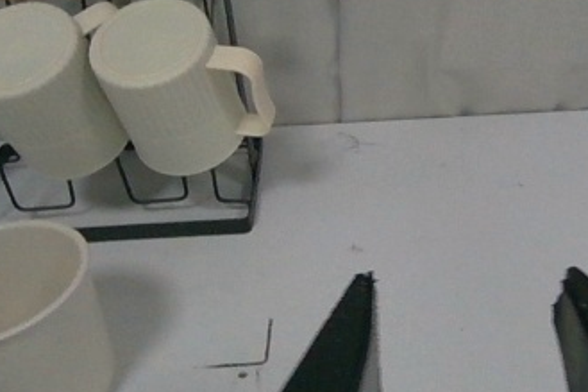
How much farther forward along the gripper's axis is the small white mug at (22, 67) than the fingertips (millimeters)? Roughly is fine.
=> about 292 millimetres
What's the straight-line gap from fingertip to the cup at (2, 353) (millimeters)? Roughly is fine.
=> about 290 millimetres
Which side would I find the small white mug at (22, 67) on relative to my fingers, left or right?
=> left
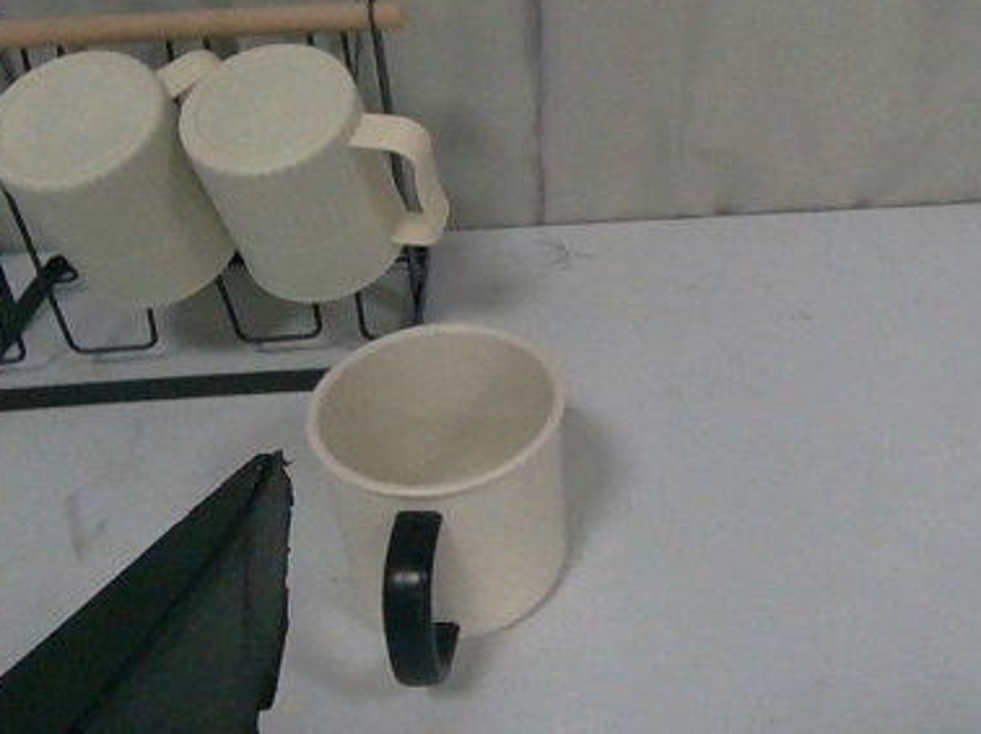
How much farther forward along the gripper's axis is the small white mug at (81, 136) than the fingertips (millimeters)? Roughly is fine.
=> about 295 millimetres
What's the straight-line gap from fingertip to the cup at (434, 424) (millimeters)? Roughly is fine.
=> about 346 millimetres
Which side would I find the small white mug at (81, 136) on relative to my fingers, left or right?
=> left
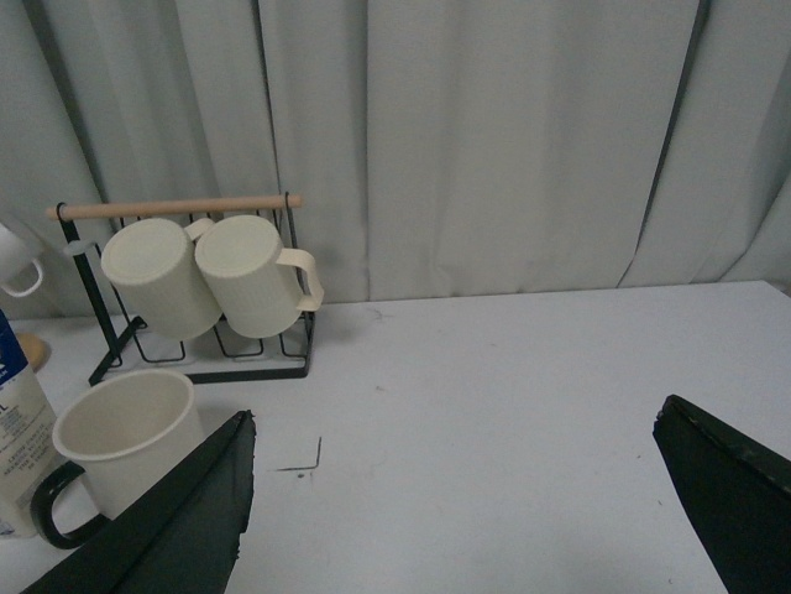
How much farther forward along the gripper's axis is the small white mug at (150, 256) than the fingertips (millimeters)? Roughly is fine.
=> about 297 millimetres
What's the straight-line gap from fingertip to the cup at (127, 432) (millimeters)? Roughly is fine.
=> about 372 millimetres
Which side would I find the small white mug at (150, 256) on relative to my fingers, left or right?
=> left
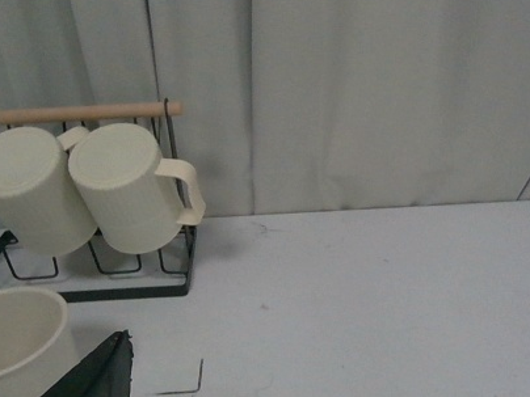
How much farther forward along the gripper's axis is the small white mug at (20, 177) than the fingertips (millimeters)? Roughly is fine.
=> about 288 millimetres
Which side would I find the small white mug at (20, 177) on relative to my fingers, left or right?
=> left
